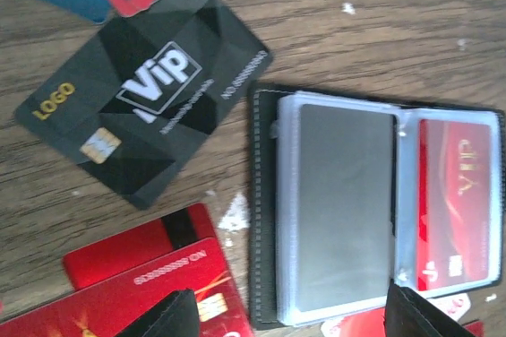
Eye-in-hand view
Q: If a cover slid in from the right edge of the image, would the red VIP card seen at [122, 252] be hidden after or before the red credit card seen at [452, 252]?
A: After
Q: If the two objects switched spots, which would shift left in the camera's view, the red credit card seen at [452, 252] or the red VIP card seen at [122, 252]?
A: The red credit card
